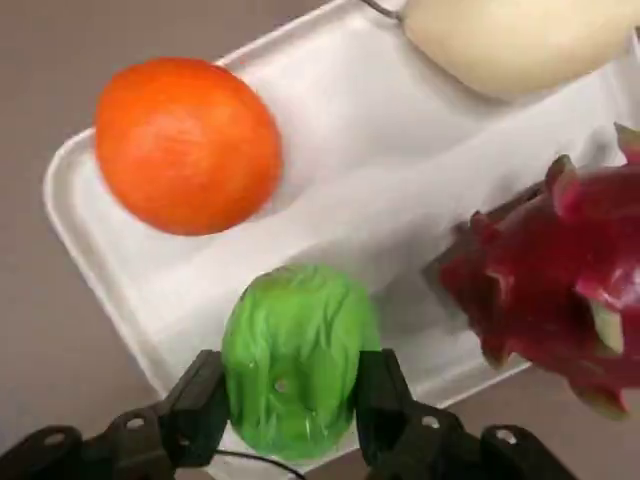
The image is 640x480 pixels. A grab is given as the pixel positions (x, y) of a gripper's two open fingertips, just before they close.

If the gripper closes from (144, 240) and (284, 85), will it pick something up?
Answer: Yes

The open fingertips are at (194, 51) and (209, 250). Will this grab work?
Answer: Yes

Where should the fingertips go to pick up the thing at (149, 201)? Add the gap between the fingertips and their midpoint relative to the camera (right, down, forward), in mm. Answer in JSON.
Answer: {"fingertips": [[176, 255], [227, 46]], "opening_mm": 90, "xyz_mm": [-52, -38, 163]}

